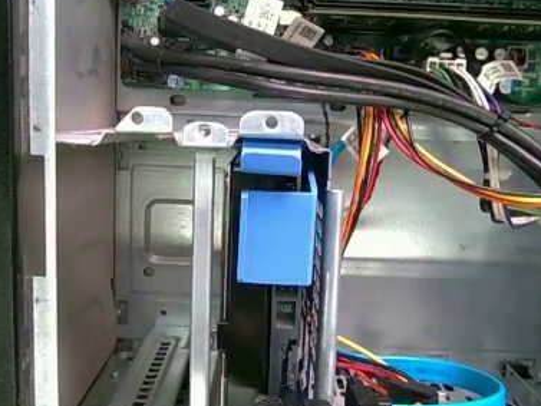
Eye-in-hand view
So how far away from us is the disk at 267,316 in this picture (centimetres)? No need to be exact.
16
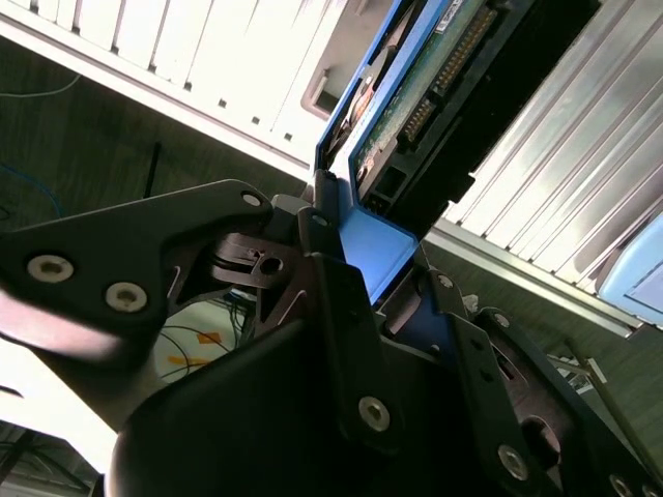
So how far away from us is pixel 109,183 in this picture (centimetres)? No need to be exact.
139
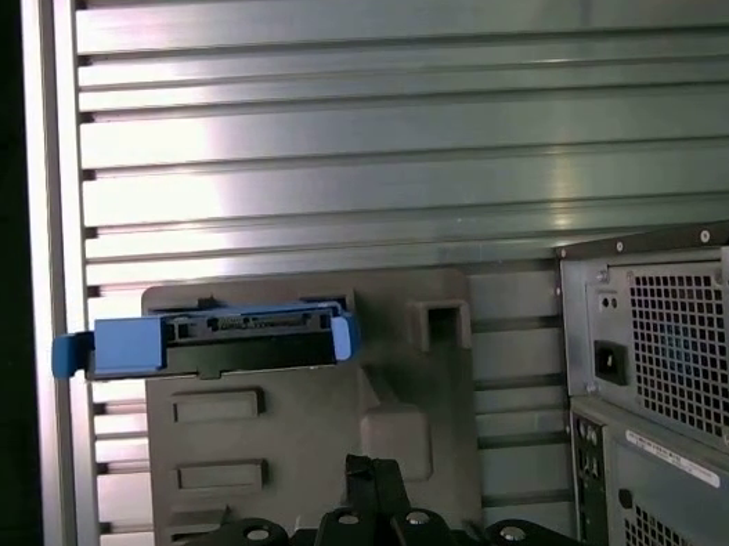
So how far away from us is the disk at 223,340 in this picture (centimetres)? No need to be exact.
21
